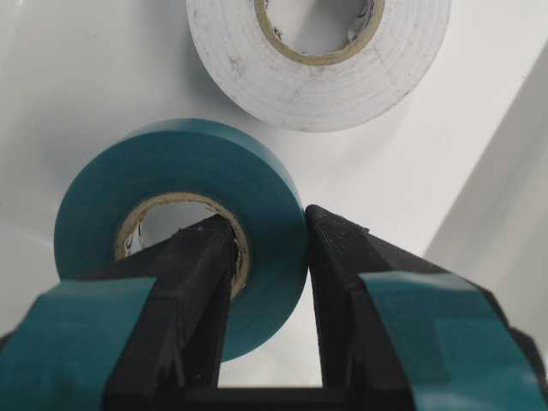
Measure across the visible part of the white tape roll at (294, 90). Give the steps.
Real size ≈ 6.9 cm
Opposite edges: (205, 65), (429, 65)
Size in the image = 429 - 205 = 224 px
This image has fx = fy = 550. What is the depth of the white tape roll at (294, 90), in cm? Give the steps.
Depth = focal length * real size / size in the image = 550 * 6.9 / 224 = 16.9 cm
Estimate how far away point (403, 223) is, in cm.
20.0
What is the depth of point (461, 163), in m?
0.196
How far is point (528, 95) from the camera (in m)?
0.191
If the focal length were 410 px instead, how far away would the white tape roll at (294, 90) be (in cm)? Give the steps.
Depth = focal length * real size / size in the image = 410 * 6.9 / 224 = 12.6 cm
